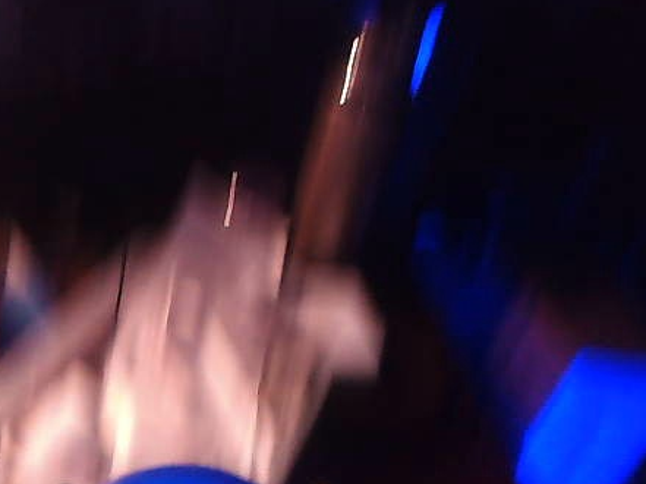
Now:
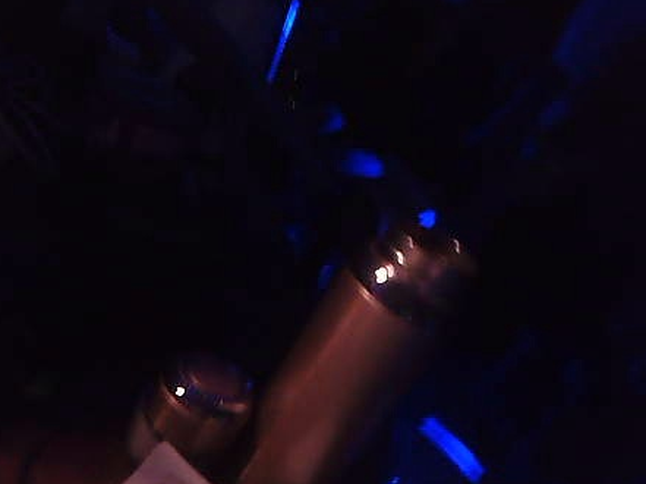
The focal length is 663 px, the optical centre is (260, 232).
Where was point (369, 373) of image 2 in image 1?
[354, 154]
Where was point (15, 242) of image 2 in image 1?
[99, 136]
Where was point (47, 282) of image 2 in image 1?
[128, 158]
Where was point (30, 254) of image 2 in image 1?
[111, 142]
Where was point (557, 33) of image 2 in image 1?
out of view
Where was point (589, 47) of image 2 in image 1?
out of view
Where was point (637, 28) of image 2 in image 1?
out of view
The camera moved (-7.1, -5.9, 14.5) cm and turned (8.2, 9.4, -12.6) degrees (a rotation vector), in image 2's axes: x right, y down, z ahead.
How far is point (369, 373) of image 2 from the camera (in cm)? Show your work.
In image 1: (354, 154)
Lens distortion: small
With the camera's turn undone = (354, 154) rotated by (-8.2, -9.4, 12.6) degrees = (249, 259)
Disparity in x = 249 - 369 = -120 px
Pixels from centre = 249 - 260 = -11 px
Depth = (focal length × move right - pixels from centre × move ahead) / disparity = (663 × (-7.1) - (-11) × 14.5) / (-120) = (-4707.3 - (-159.5)) / (-120) = -4547.8 / (-120) = 37.9 cm
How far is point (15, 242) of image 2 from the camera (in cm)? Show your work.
In image 1: (99, 136)
Lens distortion: small
With the camera's turn undone = (99, 136) rotated by (-8.2, -9.4, 12.6) degrees = (-2, 182)
Disparity in y = 182 - 242 = -60 px
Pixels from centre = 182 - 232 = -50 px
Depth = (focal length × move down - pixels from centre × move ahead) / disparity = (663 × (-5.9) - (-50) × 14.5) / (-60) = (-3911.7 - (-725)) / (-60) = -3186.7 / (-60) = 53.1 cm
